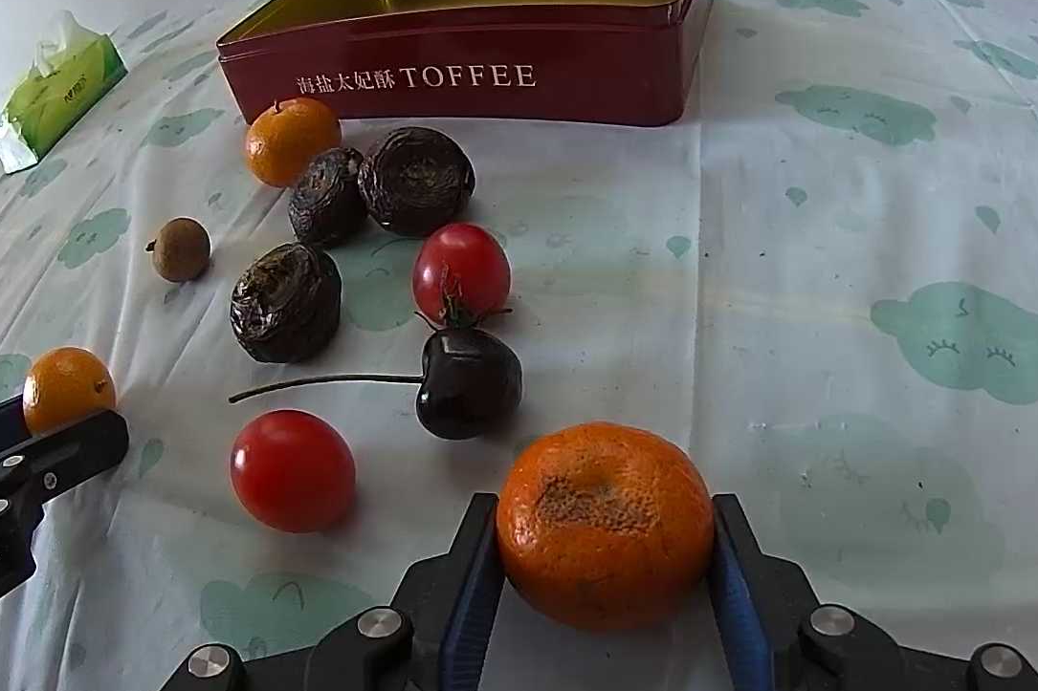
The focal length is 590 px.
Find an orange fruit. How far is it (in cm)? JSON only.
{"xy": [604, 520], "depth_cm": 9.6}
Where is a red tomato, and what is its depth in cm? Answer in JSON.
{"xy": [290, 464], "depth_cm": 11.5}
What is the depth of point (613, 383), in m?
0.151
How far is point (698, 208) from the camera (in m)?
0.187
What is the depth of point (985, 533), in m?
0.119
